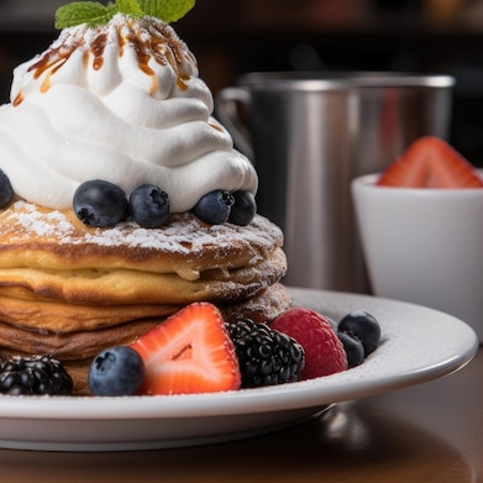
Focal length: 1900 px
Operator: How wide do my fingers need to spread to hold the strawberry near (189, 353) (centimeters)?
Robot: approximately 2.7 cm
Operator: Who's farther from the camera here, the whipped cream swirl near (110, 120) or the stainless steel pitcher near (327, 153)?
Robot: the stainless steel pitcher
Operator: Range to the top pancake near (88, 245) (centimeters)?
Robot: approximately 60.0 cm
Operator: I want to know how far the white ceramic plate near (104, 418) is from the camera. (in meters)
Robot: approximately 0.524 m
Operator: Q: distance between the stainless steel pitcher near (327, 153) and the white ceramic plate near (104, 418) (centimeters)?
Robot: approximately 35.3 cm
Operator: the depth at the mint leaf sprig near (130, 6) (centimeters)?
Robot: approximately 67.5 cm
